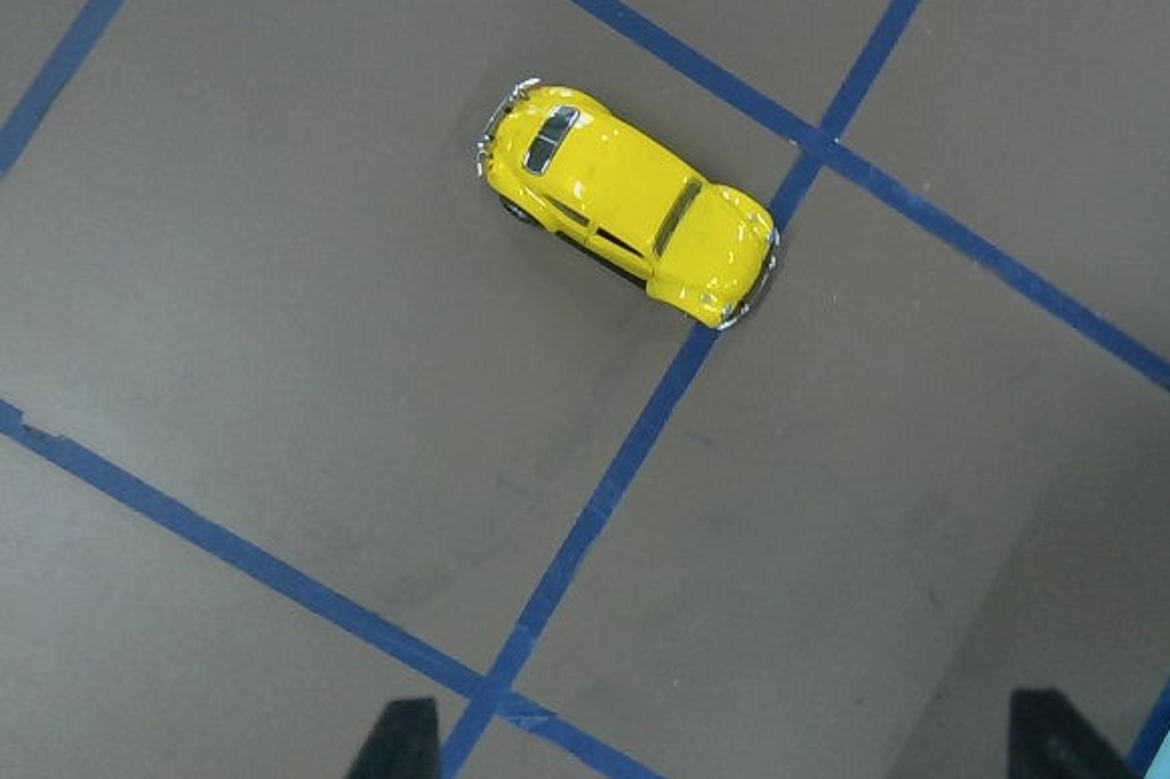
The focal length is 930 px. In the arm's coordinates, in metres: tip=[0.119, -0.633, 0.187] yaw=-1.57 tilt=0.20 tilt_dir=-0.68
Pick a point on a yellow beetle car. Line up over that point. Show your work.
Yellow beetle car: pixel (570, 170)
Going straight down, the gripper lands at: (620, 563)
Error right in the image ≈ -0.019 m
Error up in the image ≈ 0.138 m
Image right, in the arm's axes = (cos(yaw), sin(yaw)) = (cos(-1.57), sin(-1.57)) = (0.001, -1.000)
Image up, in the arm's axes = (-sin(yaw), cos(yaw)) = (1.000, 0.001)
Move = error right × image right + error up × image up = -0.019 × (0.001, -1.000) + 0.138 × (1.000, 0.001) = (0.138, 0.019) m
Goal = tip + move = (0.119, -0.633) + (0.138, 0.019) = (0.257, -0.614) m
Length of the move = √(0.138² + 0.019²) = 0.139 m
Lined up to begin with (within 0.02 m)? 0.139 ≥ 0.02, so no
